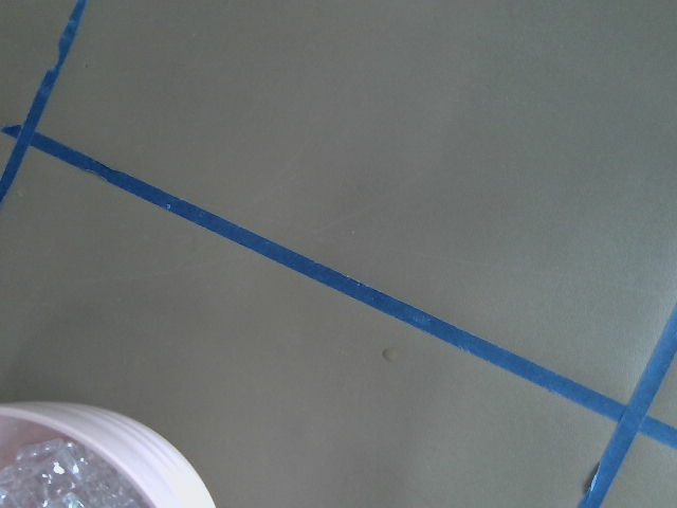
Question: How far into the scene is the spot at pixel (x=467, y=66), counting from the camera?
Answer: I'd estimate 27.7 centimetres.

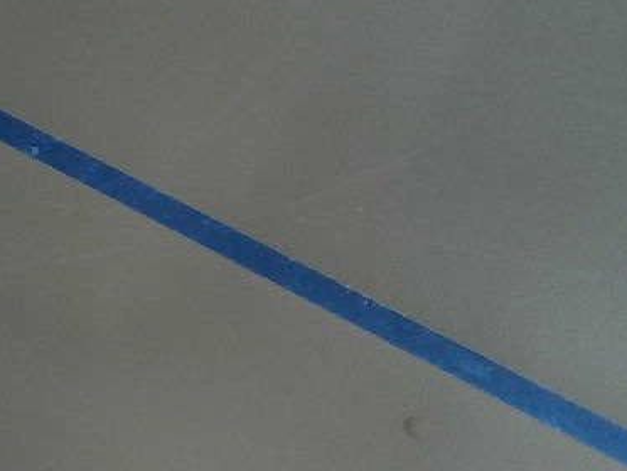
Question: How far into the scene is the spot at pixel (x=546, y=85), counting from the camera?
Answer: I'd estimate 25.3 centimetres.

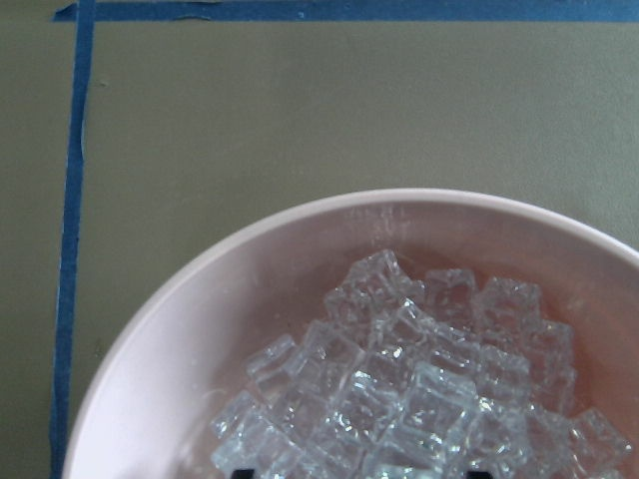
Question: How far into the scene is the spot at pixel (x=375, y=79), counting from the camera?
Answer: I'd estimate 21.8 centimetres.

